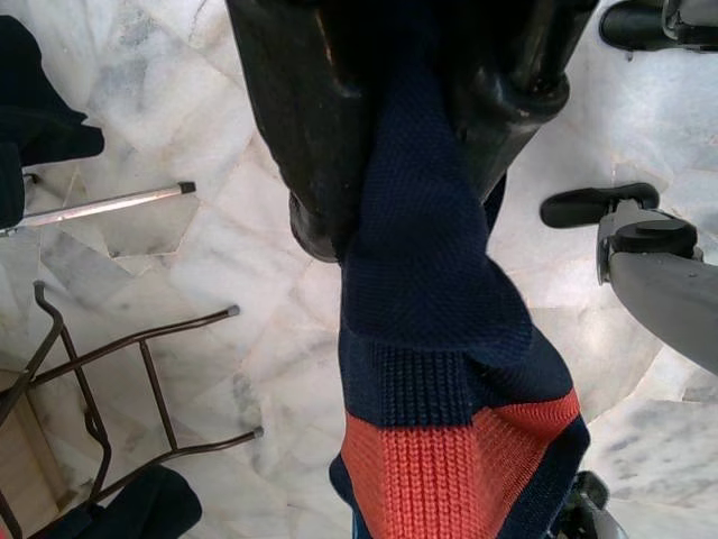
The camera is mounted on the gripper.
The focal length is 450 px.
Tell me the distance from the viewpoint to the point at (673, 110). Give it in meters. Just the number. 0.685
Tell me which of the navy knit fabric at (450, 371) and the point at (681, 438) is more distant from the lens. point at (681, 438)
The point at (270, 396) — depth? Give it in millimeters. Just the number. 1161
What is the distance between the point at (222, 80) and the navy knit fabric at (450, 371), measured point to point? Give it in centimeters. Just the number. 91.7
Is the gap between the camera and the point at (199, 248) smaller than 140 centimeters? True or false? True
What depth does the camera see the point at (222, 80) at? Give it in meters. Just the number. 0.848
